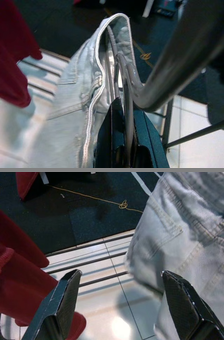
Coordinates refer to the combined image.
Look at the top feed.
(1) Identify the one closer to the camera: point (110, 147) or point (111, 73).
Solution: Point (110, 147).
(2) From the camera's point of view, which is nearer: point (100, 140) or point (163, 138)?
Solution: Point (100, 140).
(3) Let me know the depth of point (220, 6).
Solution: 4.1 cm.
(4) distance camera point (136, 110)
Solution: 8.0 cm.
